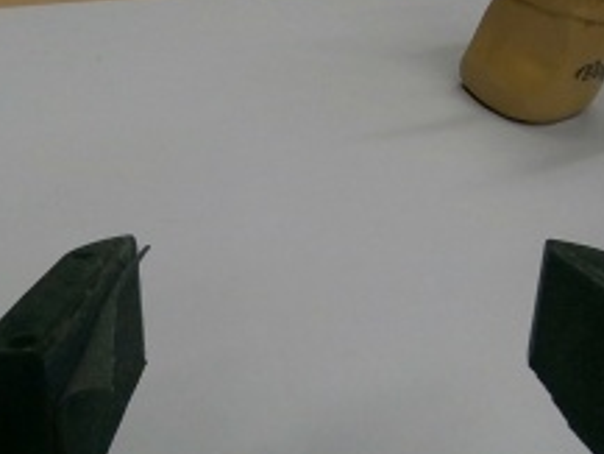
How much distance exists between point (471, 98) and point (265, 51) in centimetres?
12.5

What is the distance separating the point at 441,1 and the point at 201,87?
0.25m

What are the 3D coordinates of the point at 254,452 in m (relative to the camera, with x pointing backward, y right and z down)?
(-0.168, -0.014, 0.064)

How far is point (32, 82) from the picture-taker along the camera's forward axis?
0.972 feet

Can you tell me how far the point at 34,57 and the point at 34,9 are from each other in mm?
61

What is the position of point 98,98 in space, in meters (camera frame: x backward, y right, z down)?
(-0.295, -0.100, -0.063)

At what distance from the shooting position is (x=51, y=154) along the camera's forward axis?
25.4cm

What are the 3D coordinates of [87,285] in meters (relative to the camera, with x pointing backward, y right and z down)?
(-0.080, -0.029, 0.008)

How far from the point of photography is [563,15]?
30.8cm

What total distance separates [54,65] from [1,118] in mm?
56

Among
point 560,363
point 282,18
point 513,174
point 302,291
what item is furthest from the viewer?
point 282,18

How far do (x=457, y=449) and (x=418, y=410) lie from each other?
0.02 metres

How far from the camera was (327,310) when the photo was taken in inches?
8.43

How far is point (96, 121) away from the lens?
0.916ft

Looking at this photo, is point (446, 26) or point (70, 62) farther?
point (446, 26)

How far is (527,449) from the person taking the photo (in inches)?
7.24

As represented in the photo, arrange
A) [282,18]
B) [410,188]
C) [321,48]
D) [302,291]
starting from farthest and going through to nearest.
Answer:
[282,18] → [321,48] → [410,188] → [302,291]

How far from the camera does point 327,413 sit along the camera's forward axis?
0.596ft

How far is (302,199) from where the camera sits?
260 millimetres

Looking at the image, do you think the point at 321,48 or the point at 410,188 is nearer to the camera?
the point at 410,188

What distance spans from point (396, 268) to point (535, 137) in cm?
14.9

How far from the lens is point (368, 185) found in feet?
0.91

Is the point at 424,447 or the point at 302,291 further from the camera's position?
the point at 302,291
